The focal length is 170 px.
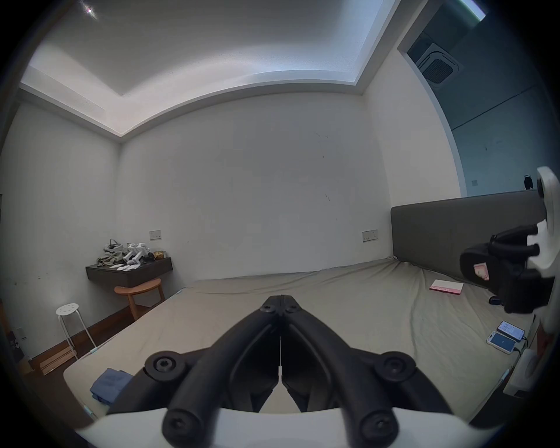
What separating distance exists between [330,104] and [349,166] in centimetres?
74.9

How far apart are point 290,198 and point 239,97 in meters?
1.26

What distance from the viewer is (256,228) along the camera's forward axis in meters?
1.46

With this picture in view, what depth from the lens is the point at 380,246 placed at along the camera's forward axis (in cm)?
144.3

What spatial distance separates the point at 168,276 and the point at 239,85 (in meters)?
2.17

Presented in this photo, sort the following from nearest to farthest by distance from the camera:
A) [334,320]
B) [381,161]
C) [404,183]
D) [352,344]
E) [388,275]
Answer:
[352,344], [334,320], [388,275], [404,183], [381,161]

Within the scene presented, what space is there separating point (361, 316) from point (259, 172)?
1.35m

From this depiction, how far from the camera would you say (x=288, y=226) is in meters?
1.46

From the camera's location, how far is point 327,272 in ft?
4.38

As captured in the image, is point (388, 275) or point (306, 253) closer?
point (388, 275)

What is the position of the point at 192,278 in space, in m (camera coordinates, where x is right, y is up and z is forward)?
(-0.894, -0.553, 1.478)

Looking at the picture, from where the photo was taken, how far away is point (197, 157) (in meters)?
1.46

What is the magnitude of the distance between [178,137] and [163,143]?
22.9cm

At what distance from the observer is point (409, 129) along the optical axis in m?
0.94

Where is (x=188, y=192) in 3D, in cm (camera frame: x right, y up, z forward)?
(-90.5, 32.0, 146.4)

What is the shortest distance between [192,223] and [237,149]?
83.8 centimetres

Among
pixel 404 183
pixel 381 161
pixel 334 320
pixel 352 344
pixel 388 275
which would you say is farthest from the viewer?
pixel 381 161

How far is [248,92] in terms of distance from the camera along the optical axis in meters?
1.35

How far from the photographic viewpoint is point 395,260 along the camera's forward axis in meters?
1.28

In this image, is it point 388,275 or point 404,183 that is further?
point 404,183

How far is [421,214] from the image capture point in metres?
0.97

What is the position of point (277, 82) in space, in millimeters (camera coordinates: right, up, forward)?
(-31, 1455, 1286)

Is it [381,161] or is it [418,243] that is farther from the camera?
[381,161]
